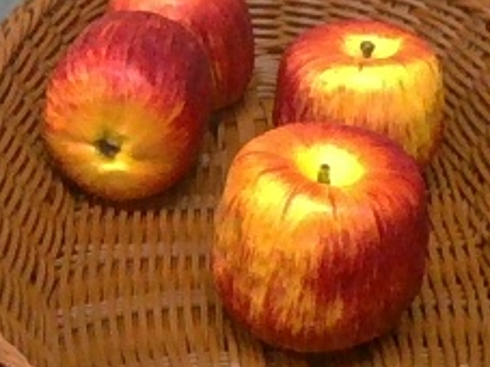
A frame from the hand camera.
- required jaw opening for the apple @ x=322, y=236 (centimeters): 6
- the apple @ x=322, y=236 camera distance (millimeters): 245
